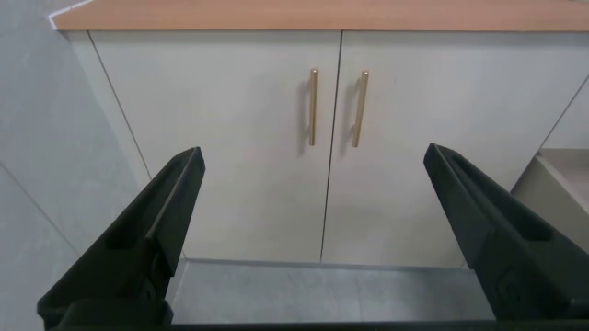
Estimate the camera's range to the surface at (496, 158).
The surface at (496, 158) sits about 58.6 centimeters away.

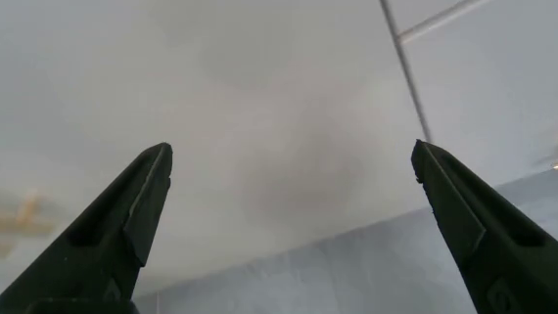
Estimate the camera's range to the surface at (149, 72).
The surface at (149, 72) sits about 17.6 centimeters away.

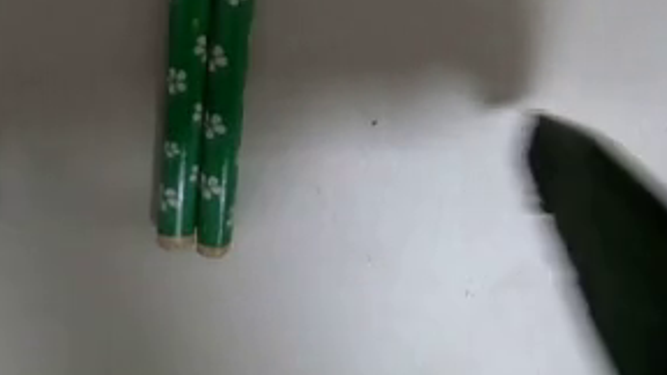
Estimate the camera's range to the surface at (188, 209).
The surface at (188, 209) sits about 14.7 centimeters away.

